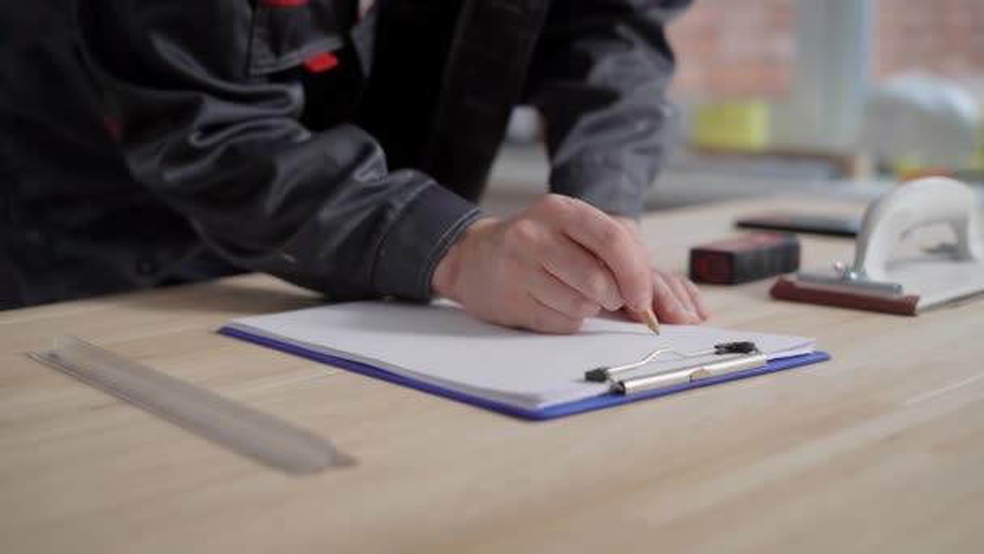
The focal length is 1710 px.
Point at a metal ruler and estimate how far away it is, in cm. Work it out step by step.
Location: (195, 410)
Edges: (29, 355), (350, 465)
Apparent size = √((350 − 29)² + (465 − 355)²) = 339 px
True size ≈ 19.2 cm
Distance from the camera = focal length × true size ÷ apparent size = 1710 × 19.2 ÷ 339 = 96.8 cm
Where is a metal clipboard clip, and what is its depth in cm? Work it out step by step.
Location: (687, 373)
Edges: (585, 378), (766, 355)
Apparent size = √((766 − 585)² + (378 − 355)²) = 182 px
True size ≈ 11.1 cm
Distance from the camera = focal length × true size ÷ apparent size = 1710 × 11.1 ÷ 182 = 104.3 cm
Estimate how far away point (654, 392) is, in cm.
100.2
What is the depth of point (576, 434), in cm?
93.9
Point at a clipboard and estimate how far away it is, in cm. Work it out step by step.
Location: (510, 409)
Edges: (219, 331), (826, 360)
Apparent size = √((826 − 219)² + (360 − 331)²) = 608 px
True size ≈ 34.8 cm
Distance from the camera = focal length × true size ÷ apparent size = 1710 × 34.8 ÷ 608 = 97.9 cm
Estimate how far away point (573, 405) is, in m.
0.973
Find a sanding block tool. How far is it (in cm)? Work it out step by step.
Location: (905, 269)
Edges: (774, 297), (979, 217)
Apparent size = √((979 − 774)² + (297 − 217)²) = 220 px
True size ≈ 16.7 cm
Distance from the camera = focal length × true size ÷ apparent size = 1710 × 16.7 ÷ 220 = 129.8 cm
